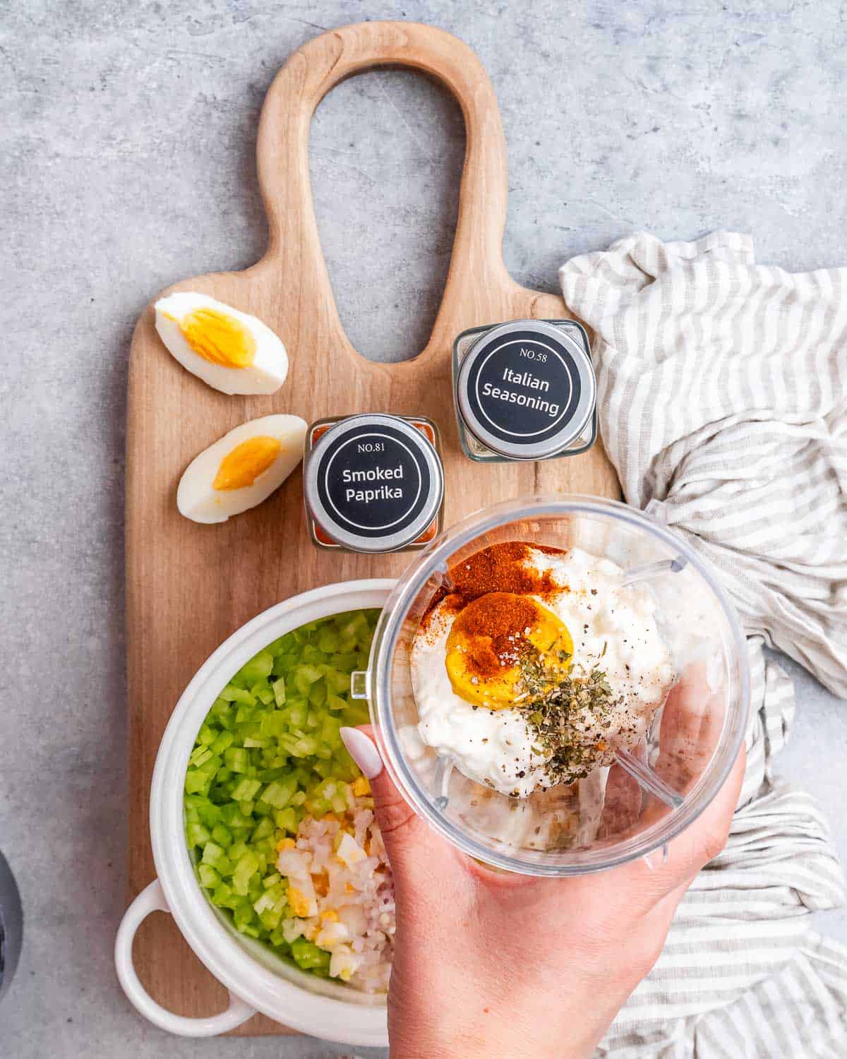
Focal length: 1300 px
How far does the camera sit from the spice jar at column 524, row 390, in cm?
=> 42.9 cm.
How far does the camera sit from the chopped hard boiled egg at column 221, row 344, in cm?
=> 44.9 cm.
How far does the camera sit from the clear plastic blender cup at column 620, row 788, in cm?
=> 38.5 cm.
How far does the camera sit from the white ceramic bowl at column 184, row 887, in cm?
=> 42.2 cm.
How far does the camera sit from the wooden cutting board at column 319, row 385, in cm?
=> 46.6 cm.
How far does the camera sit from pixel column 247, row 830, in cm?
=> 44.7 cm.
